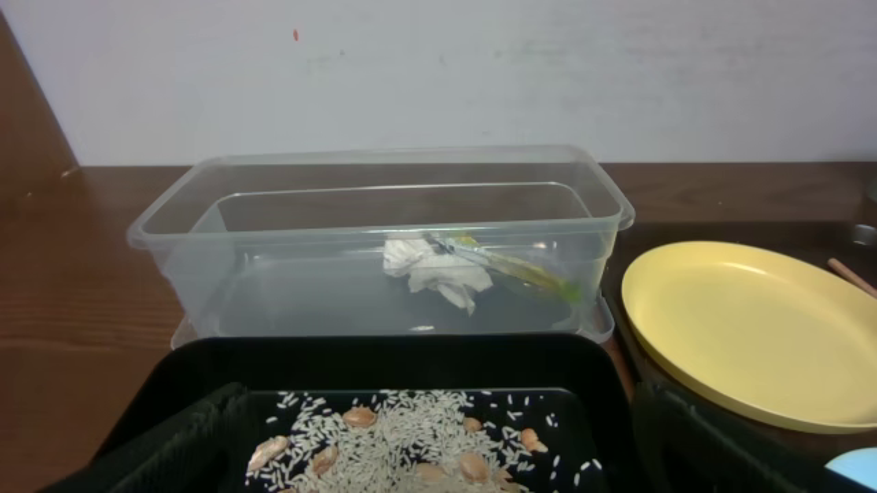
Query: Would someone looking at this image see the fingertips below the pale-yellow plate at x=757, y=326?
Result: yes
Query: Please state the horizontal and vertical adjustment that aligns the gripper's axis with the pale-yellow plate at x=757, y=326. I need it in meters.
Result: right 0.234 m, down 0.124 m
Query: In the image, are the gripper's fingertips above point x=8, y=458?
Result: yes
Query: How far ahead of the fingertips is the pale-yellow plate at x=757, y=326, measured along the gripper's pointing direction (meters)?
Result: approx. 0.198 m
